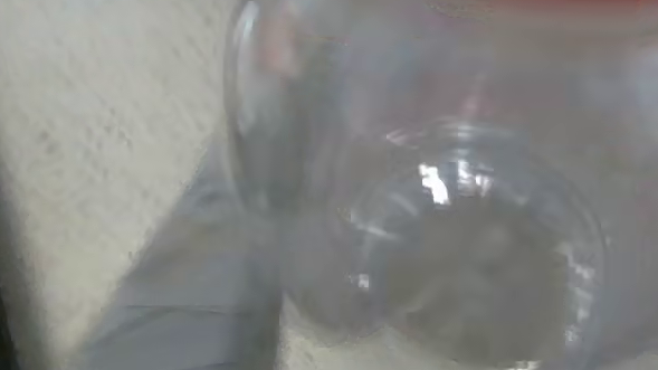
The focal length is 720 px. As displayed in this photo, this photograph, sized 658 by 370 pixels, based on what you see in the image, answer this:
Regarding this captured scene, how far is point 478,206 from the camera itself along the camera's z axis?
172 millimetres

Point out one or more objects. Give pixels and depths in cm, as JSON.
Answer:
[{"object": "bottle", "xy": [523, 198], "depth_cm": 17.0}]

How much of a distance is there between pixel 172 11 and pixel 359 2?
0.191ft

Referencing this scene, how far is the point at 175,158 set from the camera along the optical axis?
0.680 feet

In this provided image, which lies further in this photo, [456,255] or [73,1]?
[73,1]

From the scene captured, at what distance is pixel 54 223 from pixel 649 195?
159 mm

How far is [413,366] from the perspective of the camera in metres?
0.173

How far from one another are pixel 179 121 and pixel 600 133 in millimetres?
117

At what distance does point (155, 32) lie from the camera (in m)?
0.219

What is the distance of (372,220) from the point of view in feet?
0.582

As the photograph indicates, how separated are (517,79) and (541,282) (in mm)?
54

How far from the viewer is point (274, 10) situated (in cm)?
21.2

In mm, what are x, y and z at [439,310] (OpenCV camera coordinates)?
(27, 30, 172)

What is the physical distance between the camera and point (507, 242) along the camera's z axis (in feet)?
0.558

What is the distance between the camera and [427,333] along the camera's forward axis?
17.2 centimetres

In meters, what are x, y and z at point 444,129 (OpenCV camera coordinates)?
(0.030, -0.014, 0.179)
